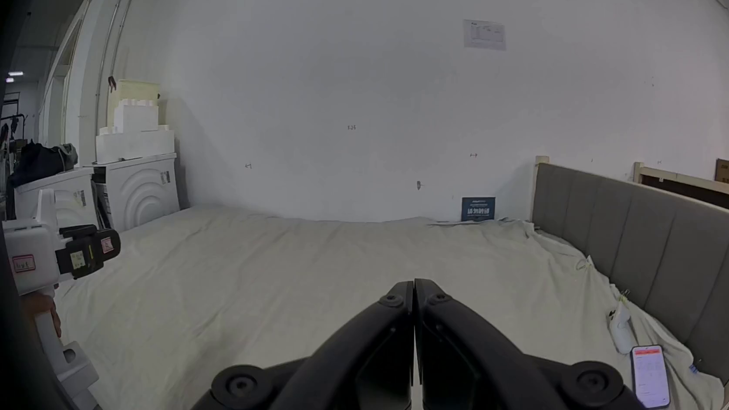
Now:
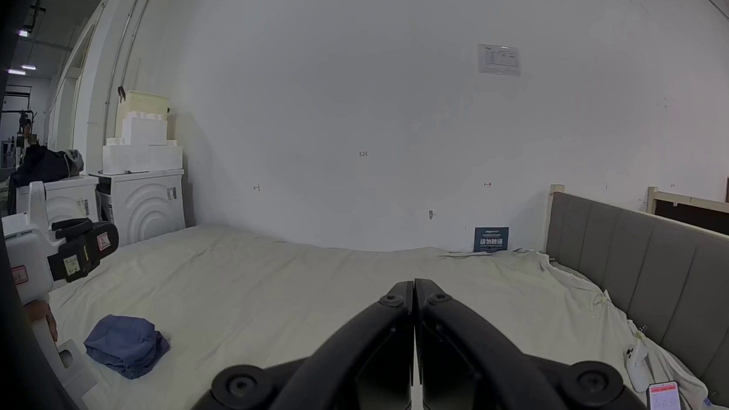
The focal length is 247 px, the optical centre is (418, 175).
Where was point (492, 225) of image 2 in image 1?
[479, 195]
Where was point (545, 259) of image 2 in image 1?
[530, 227]
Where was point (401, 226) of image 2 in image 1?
[390, 197]
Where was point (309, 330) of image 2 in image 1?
[303, 295]
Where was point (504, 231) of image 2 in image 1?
[491, 200]
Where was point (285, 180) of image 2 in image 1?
[276, 156]
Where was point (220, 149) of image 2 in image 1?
[211, 130]
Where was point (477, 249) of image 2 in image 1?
[464, 218]
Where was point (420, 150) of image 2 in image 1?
[408, 123]
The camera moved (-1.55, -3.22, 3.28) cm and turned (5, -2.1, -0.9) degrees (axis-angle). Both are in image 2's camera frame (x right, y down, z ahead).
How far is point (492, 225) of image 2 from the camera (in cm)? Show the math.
Same point in image 1: (479, 195)
Lens distortion: small
Corrected for the turn = (479, 195) rotated by (-5, 2.1, 0.9) degrees = (489, 218)
Disparity in y = 218 - 225 = -7 px, too small to triangulate
Estimated depth ~ 117.4 cm
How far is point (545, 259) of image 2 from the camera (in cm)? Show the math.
Same point in image 1: (530, 227)
Lens distortion: too large to triangulate
Estimated depth ~ 89.2 cm
